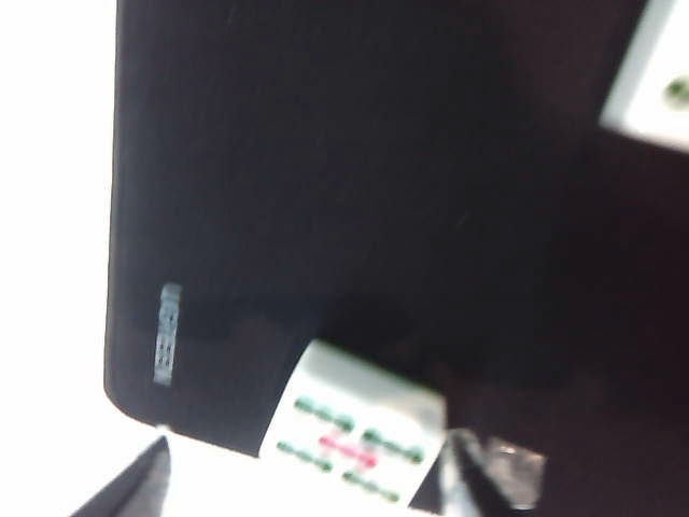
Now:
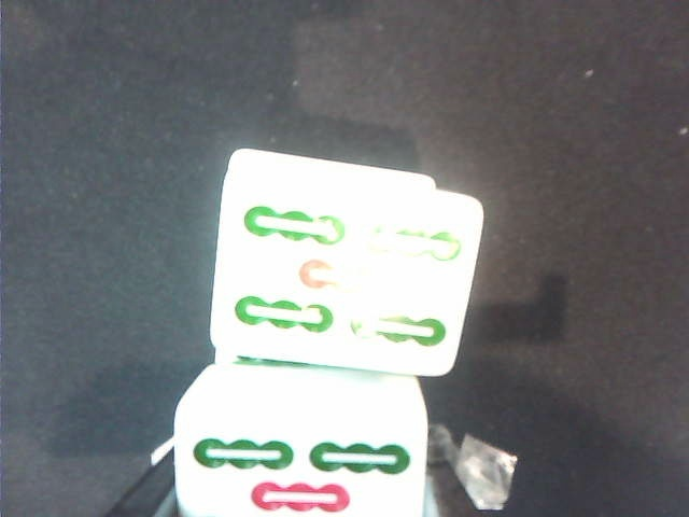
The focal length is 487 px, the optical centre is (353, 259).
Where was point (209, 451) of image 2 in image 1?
moved
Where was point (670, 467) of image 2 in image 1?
out of view
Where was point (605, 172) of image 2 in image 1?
out of view
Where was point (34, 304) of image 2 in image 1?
out of view
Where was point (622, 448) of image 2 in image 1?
out of view
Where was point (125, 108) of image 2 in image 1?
out of view
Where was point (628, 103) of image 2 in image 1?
out of view
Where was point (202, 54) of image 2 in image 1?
out of view
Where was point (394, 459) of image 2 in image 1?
moved
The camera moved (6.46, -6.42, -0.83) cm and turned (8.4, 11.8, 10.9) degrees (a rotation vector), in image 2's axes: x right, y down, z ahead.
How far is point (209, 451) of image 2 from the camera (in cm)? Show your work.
In image 1: it moved, so can't triangulate
Depth ≈ 8.4 cm
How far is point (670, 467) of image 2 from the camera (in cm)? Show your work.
In image 1: out of view, so can't triangulate
Depth ≈ 14.7 cm
